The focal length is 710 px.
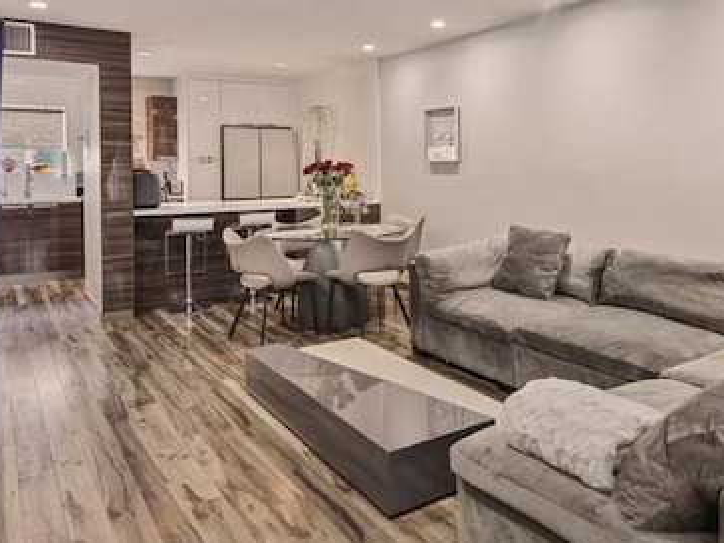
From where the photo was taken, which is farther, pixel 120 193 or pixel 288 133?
pixel 288 133

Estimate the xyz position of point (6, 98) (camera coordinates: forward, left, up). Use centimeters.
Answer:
(884, 400, 198)

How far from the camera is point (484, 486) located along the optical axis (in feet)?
7.13

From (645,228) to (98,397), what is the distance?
3.67 m

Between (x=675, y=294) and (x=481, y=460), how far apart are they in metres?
2.34

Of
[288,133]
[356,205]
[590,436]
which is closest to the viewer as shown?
[590,436]

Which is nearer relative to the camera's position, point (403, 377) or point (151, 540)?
point (151, 540)

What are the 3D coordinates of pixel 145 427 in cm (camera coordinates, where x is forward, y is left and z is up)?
(399, 113, -83)

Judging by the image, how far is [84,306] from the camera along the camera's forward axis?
741 centimetres

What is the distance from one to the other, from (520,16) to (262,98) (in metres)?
5.35

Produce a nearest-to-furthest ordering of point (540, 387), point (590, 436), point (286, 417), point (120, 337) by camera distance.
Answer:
point (590, 436) → point (540, 387) → point (286, 417) → point (120, 337)

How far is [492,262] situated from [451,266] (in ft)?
1.34

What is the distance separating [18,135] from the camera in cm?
885

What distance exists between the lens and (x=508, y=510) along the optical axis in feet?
6.95

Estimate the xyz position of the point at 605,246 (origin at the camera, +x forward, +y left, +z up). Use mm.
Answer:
(5011, -1781, 183)

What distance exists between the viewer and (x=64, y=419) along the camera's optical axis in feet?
13.7

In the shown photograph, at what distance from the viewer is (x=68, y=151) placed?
9.07m

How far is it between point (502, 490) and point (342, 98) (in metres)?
7.34

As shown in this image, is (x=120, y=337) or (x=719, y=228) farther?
(x=120, y=337)

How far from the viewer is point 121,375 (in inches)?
196

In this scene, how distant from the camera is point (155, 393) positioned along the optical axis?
4.55 metres

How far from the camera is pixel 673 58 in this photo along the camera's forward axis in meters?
4.39

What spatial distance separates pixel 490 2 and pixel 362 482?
375cm
